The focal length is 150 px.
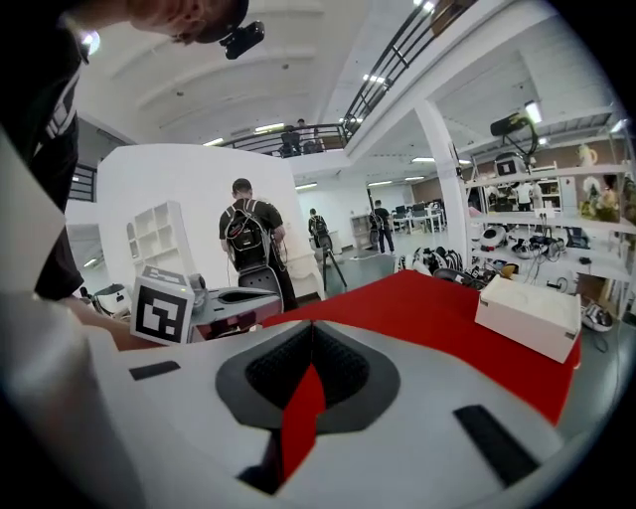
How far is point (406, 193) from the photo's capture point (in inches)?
214.50

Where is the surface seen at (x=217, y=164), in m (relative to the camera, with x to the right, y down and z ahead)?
(-1.379, -1.179, 1.696)

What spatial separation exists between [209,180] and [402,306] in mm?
2464

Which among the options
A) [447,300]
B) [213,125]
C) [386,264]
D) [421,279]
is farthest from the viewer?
[213,125]

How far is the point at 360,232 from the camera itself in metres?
4.87

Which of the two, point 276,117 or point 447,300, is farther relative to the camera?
point 276,117

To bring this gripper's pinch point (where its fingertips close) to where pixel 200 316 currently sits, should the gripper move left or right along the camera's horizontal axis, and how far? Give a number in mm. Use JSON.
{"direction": "left", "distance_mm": 123}

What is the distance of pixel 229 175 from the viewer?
5.803 ft

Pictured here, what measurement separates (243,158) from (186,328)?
7.550 ft

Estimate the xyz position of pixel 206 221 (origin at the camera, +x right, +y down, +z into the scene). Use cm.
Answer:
(-154.7, -39.8, 181.1)

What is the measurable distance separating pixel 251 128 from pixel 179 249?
20.197 feet

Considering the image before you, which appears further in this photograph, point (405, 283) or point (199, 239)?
point (199, 239)

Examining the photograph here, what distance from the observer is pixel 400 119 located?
170.4cm

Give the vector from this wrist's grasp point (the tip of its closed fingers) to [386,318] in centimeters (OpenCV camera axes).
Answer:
(20.9, 14.9, 28.8)

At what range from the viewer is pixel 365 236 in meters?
4.92

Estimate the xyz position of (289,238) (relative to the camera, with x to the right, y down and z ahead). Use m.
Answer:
(-0.363, -0.155, 1.985)

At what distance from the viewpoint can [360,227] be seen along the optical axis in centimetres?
485.3

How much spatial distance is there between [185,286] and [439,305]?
57.1 centimetres

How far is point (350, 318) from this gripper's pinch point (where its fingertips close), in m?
0.39

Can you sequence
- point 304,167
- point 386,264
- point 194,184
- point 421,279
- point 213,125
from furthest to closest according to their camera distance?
1. point 213,125
2. point 304,167
3. point 386,264
4. point 194,184
5. point 421,279

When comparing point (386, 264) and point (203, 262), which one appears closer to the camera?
point (203, 262)

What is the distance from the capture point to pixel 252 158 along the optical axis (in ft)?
5.92

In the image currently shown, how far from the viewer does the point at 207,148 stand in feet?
5.25

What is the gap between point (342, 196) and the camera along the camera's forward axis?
4.75m

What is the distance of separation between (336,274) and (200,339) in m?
2.92

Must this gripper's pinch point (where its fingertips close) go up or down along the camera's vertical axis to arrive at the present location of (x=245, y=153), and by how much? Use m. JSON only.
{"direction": "up", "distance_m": 1.387}

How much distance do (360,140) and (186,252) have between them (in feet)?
12.59
